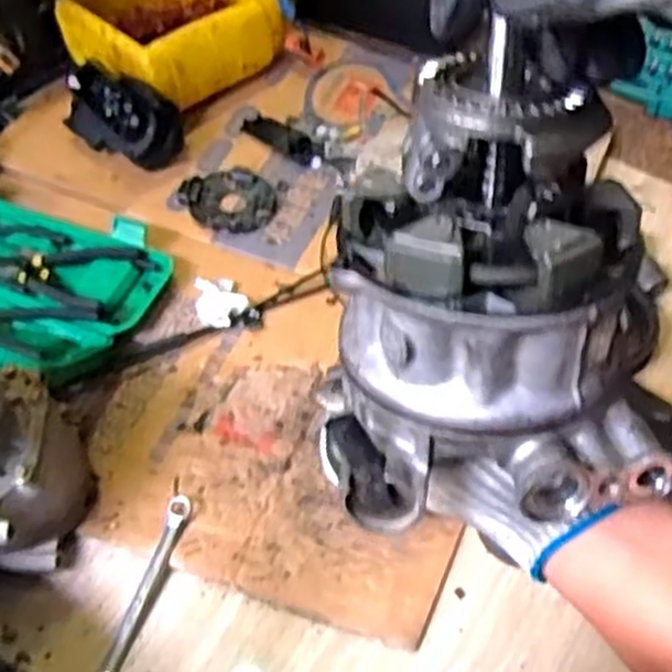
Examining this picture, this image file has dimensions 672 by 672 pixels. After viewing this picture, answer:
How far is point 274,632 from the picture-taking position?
717 millimetres

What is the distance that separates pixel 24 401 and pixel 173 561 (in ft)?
0.58

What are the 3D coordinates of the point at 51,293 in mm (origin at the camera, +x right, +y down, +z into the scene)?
(-261, -36, 896)

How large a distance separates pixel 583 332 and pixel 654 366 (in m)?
0.60

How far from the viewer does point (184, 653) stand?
718 millimetres

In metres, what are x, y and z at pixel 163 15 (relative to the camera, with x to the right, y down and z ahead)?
(-0.186, -0.366, 1.080)

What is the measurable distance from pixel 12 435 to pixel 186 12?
0.60m

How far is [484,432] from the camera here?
30.0cm

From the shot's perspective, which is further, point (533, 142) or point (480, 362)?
point (480, 362)

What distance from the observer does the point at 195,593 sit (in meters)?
0.74

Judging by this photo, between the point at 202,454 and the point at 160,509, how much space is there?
0.06 meters

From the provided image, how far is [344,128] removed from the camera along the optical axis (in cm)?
105.3

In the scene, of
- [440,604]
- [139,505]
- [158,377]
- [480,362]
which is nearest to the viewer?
[480,362]

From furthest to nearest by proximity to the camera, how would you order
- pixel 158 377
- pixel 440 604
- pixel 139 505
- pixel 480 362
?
pixel 158 377
pixel 139 505
pixel 440 604
pixel 480 362

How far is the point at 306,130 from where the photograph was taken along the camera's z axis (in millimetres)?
1072

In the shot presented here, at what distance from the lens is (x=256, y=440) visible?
0.82m

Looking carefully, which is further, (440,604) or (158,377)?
(158,377)

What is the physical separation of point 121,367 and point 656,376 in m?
0.53

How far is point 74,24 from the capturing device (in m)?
1.06

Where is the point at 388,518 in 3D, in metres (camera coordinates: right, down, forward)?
(0.021, 0.070, 0.325)

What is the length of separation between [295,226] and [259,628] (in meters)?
0.45

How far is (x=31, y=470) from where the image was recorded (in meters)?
0.69

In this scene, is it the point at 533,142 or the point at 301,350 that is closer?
the point at 533,142
